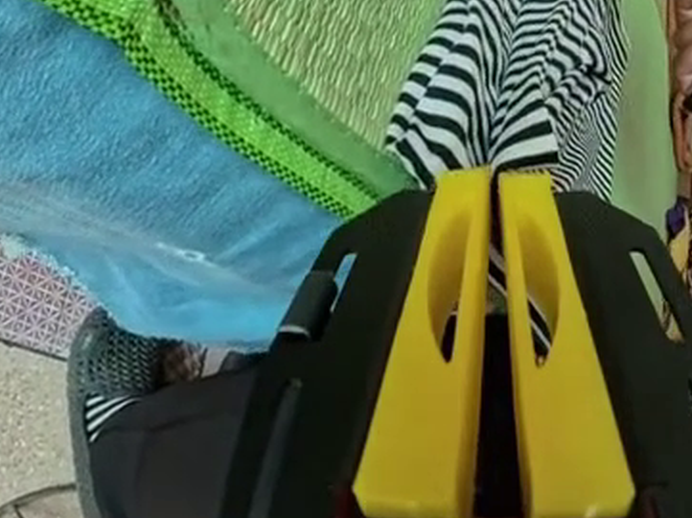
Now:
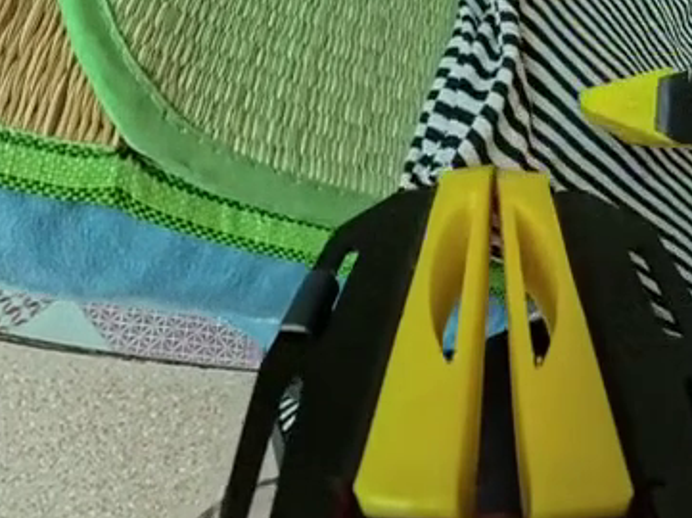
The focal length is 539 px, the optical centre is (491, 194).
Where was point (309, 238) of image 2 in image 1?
[296, 158]
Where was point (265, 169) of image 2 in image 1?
[274, 67]
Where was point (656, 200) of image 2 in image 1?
hidden
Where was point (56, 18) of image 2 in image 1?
out of view
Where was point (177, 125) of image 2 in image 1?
out of view
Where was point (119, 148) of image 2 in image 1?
out of view
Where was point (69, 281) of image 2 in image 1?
out of view
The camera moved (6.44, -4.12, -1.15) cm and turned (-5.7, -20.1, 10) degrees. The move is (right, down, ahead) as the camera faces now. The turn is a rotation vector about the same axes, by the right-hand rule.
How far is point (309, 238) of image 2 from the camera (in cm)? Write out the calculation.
In image 1: (296, 158)
Lens distortion: too large to triangulate
Estimated depth: about 19.8 cm
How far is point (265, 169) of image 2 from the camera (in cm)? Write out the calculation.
In image 1: (274, 67)
Lens distortion: too large to triangulate
Estimated depth: about 18.6 cm
